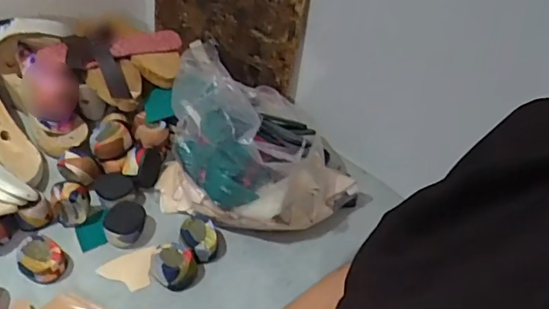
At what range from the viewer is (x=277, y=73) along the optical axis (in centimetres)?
84.5

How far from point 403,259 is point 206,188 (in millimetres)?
411

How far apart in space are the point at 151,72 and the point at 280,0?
240mm

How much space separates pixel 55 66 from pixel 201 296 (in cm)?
44.4

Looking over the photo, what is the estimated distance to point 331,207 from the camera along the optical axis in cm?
73.7

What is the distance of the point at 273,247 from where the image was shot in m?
0.72

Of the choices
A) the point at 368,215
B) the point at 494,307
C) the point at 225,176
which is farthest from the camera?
the point at 368,215

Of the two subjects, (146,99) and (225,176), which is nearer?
(225,176)

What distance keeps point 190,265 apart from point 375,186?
1.113ft

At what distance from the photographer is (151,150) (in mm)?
763

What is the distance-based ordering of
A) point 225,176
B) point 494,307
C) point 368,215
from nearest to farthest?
1. point 494,307
2. point 225,176
3. point 368,215

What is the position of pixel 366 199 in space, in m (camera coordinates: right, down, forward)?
(0.141, 0.070, 0.798)

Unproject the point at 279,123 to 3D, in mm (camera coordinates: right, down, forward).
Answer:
(8, -47, 758)

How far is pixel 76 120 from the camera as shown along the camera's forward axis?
0.84 m

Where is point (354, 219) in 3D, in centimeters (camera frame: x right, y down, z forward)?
(11.9, 9.8, 77.0)

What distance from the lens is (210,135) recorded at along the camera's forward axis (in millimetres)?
689

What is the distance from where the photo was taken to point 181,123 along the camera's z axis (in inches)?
27.74

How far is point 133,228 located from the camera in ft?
2.25

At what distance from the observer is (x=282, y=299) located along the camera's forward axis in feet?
2.17

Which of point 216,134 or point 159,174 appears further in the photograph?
point 159,174

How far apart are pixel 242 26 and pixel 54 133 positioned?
34.9 cm

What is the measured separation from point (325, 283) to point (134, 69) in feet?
1.71
